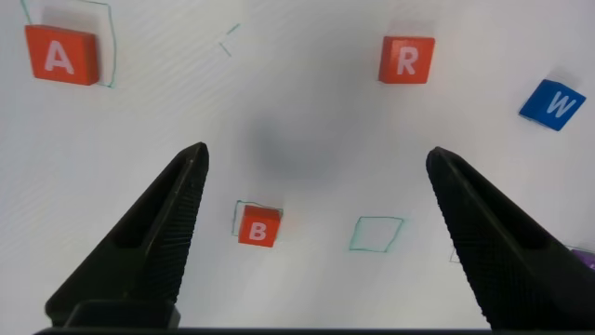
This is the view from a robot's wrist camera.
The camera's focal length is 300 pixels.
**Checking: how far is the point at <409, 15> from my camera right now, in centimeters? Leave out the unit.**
19.7

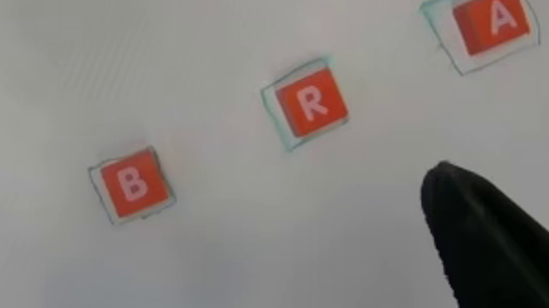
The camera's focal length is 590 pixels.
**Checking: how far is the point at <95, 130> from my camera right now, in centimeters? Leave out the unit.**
32.5

